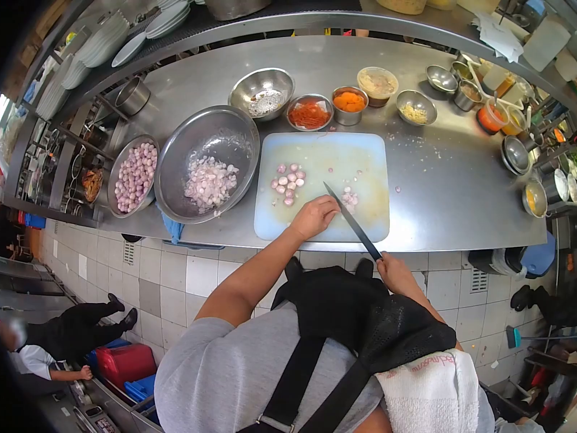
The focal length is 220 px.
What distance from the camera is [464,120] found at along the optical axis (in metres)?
0.64

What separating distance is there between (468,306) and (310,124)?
5.608 ft

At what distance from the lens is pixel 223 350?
203 mm

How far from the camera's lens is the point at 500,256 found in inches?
32.80

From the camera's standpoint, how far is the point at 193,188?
2.301 ft

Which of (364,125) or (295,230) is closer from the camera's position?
(295,230)

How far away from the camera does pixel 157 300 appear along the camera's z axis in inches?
61.59

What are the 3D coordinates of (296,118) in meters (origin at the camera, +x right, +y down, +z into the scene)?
(0.018, -0.324, 0.687)

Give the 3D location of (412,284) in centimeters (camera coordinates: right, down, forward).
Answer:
(27.8, 15.7, 43.3)

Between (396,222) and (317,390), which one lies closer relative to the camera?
(317,390)

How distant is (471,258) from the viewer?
1234mm

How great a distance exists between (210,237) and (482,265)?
1859 mm

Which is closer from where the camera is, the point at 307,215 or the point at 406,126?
the point at 307,215

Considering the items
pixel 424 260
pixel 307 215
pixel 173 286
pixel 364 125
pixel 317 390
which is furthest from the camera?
pixel 173 286

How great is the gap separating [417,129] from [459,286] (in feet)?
4.25

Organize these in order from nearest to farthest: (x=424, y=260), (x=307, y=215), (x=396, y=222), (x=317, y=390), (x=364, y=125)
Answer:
(x=317, y=390)
(x=307, y=215)
(x=396, y=222)
(x=364, y=125)
(x=424, y=260)

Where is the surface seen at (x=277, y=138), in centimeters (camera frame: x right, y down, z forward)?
(-4.0, -24.6, 67.6)

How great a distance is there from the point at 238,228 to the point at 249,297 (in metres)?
0.30

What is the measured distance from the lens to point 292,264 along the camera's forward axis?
142.6 centimetres

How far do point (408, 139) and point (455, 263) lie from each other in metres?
1.19

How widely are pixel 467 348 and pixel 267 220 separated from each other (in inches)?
74.68

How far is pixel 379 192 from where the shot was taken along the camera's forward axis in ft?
1.97

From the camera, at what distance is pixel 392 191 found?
624 mm
